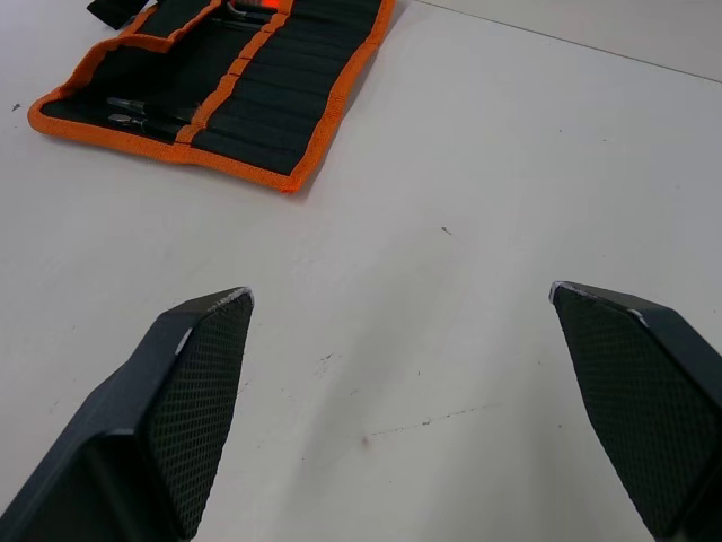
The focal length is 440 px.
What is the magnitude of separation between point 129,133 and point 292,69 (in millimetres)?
96

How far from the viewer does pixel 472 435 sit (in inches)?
5.60

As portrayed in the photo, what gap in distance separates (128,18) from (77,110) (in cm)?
10.1

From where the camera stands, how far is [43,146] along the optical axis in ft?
0.770

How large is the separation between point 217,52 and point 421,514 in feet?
0.866

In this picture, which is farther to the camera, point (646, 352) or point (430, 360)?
point (430, 360)

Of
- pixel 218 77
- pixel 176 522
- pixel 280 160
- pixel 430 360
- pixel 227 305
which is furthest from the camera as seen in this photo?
pixel 218 77

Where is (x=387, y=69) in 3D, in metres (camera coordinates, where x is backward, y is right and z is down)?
(-0.266, 0.016, -0.120)

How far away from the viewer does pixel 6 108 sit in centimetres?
25.1

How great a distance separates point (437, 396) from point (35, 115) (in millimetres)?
246

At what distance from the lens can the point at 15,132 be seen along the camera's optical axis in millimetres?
241

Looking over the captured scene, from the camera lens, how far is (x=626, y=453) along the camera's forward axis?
75 mm

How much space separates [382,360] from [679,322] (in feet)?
0.341

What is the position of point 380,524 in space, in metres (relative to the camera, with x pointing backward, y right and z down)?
(-0.131, 0.006, 0.077)

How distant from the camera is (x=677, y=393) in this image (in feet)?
0.204

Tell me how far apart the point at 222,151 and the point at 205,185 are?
19 mm

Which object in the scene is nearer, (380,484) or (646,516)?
(646,516)

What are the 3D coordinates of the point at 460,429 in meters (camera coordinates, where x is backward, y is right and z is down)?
(-0.144, 0.033, 0.053)

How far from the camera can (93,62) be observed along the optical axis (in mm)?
246

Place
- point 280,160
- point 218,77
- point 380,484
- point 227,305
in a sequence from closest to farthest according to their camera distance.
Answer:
point 227,305, point 380,484, point 280,160, point 218,77

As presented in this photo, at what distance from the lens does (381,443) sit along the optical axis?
0.476ft

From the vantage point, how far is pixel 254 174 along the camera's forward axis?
20.7 cm

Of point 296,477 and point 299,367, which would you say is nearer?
point 296,477
